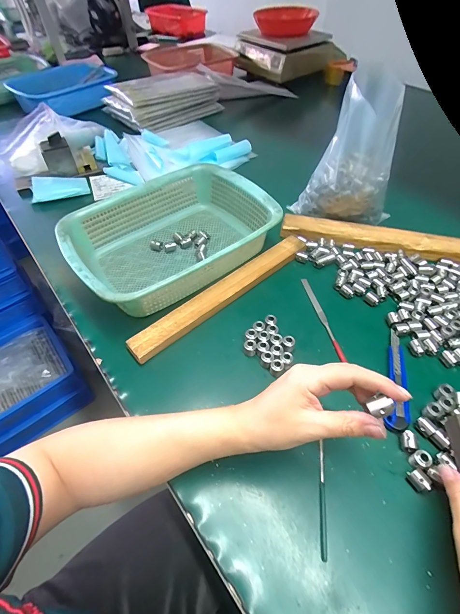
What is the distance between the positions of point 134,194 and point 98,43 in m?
1.176

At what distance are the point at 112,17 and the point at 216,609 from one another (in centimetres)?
167.9

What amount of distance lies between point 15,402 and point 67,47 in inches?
49.05

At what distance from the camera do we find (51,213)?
2.000 feet

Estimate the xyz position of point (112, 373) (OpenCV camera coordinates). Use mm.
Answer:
(-143, 82, 386)

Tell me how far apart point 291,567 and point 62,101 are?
1.077m

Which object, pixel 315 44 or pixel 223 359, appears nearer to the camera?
pixel 223 359

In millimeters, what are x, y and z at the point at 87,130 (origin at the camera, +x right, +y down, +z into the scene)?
(-318, -393, 708)

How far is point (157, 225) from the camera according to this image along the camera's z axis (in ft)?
1.820

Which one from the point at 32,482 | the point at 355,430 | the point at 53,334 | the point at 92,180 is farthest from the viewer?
the point at 53,334

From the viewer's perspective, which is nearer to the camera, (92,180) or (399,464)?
(399,464)

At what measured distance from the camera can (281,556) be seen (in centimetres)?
27.3

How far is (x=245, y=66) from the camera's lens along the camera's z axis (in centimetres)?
104.0

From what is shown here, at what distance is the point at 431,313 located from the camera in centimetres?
42.2

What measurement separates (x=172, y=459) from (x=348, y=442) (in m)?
0.182

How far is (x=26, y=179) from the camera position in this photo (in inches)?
24.99

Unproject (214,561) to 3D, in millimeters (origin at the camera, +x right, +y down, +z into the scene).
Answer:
(-13, 217, 272)

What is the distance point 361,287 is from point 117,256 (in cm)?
37.8

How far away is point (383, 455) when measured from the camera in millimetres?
320

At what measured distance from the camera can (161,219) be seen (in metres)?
0.557

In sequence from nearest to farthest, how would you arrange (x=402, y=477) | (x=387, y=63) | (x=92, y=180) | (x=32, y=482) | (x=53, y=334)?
(x=32, y=482) < (x=402, y=477) < (x=92, y=180) < (x=53, y=334) < (x=387, y=63)

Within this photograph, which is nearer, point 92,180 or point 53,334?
point 92,180

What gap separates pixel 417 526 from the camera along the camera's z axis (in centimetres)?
28.3
